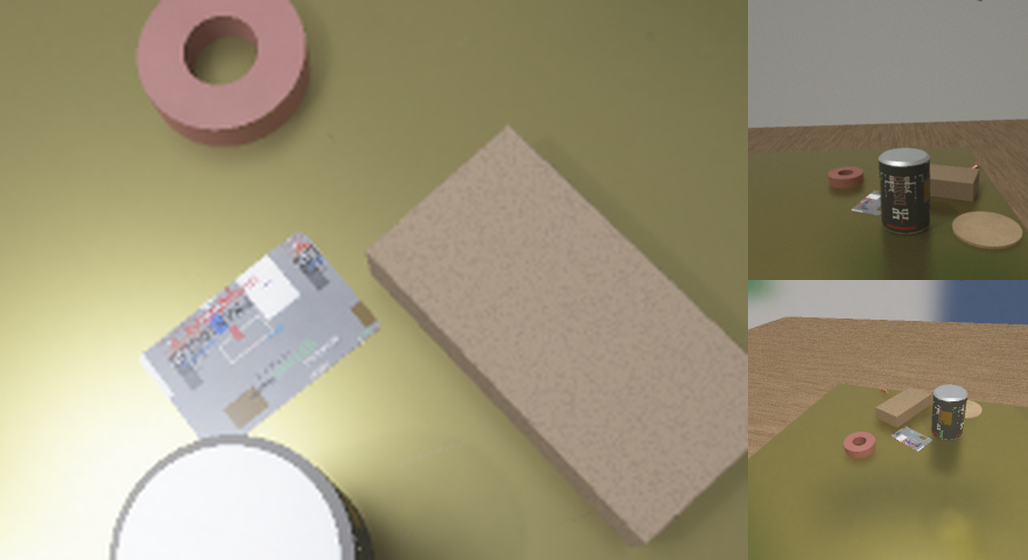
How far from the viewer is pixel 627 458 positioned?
39.8 cm

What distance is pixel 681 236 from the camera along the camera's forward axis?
45.4cm

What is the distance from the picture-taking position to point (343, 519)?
1.069ft

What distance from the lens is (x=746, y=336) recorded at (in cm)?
44.2

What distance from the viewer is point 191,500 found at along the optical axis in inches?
12.88

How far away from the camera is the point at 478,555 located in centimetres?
42.5

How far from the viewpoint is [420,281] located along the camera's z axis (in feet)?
1.377
